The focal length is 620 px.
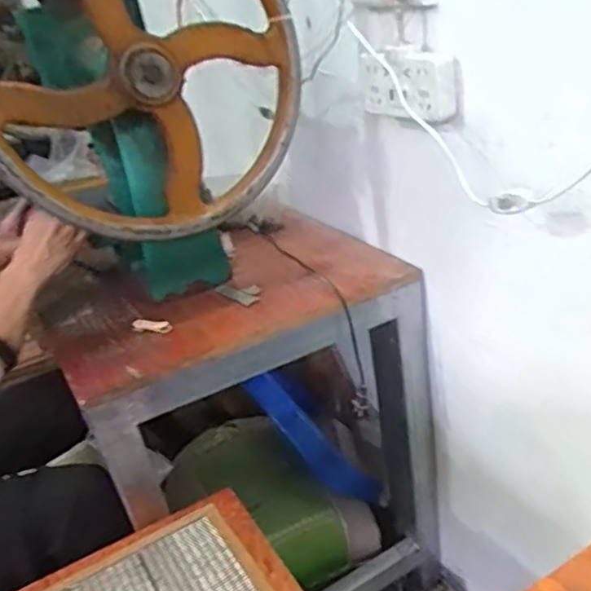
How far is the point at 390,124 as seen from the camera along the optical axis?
877mm

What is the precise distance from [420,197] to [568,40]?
12.79 inches

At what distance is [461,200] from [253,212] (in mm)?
533

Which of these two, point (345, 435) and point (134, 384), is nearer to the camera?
point (134, 384)

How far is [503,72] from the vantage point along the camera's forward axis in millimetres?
683

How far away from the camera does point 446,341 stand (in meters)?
0.988

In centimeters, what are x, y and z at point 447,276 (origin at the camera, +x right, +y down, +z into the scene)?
(23.0, -2.8, 92.0)

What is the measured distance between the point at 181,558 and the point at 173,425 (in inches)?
32.67

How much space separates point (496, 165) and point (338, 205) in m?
0.630

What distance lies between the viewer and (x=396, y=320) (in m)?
0.949

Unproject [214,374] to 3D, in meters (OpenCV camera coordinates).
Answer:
(-0.100, 0.103, 0.815)

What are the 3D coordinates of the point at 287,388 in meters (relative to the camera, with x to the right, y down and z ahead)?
(-0.013, 0.200, 1.330)

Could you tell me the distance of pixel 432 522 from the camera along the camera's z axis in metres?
1.171

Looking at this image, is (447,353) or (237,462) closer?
(447,353)

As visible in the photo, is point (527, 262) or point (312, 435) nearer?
point (527, 262)

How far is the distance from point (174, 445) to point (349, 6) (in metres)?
1.092

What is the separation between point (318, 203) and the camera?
1.307m

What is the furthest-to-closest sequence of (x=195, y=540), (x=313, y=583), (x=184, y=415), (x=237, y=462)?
(x=184, y=415)
(x=237, y=462)
(x=313, y=583)
(x=195, y=540)

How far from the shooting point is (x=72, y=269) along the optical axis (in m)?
1.077

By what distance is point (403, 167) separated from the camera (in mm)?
898

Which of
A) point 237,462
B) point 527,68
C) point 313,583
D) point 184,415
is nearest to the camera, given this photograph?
point 527,68

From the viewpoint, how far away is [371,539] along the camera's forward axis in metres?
1.212

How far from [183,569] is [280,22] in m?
0.673
